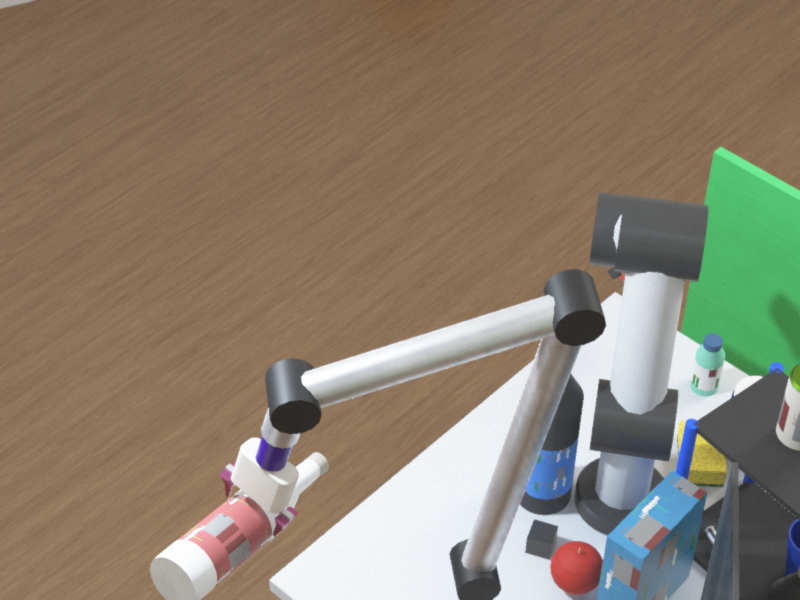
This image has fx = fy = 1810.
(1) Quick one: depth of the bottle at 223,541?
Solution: 2.28 m.
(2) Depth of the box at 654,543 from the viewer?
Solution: 2.50 m.
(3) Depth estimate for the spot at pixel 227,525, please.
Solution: 2.29 m.
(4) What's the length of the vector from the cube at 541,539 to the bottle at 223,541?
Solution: 0.62 m.
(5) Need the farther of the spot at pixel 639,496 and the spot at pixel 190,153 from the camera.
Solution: The spot at pixel 190,153.
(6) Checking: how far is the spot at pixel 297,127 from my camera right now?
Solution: 4.37 m.
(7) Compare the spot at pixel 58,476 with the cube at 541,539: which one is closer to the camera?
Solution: The cube at 541,539.
